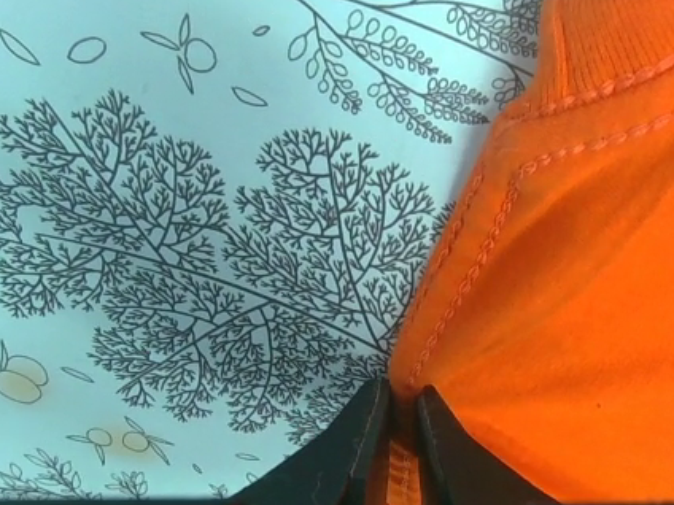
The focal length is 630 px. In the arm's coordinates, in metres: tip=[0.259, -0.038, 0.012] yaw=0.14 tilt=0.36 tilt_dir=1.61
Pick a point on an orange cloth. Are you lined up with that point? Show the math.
Orange cloth: pixel (668, 307)
Going straight down, the gripper lands at: (398, 397)
Gap right in the image: about 0.059 m
Gap up in the image: about 0.025 m
Image right, in the arm's axes = (cos(yaw), sin(yaw)) = (cos(0.14), sin(0.14)) = (0.990, 0.140)
Image up, in the arm's axes = (-sin(yaw), cos(yaw)) = (-0.140, 0.990)
Move = gap right * image right + gap up * image up = 0.059 * (0.990, 0.140) + 0.025 * (-0.140, 0.990) = (0.055, 0.033) m
Target = tip + move = (0.259, -0.038) + (0.055, 0.033) = (0.314, -0.005) m
Distance to move = sqrt(0.055^2 + 0.033^2) = 0.064 m
Lined up (within 0.02 m)? 0.064 >= 0.02, so no
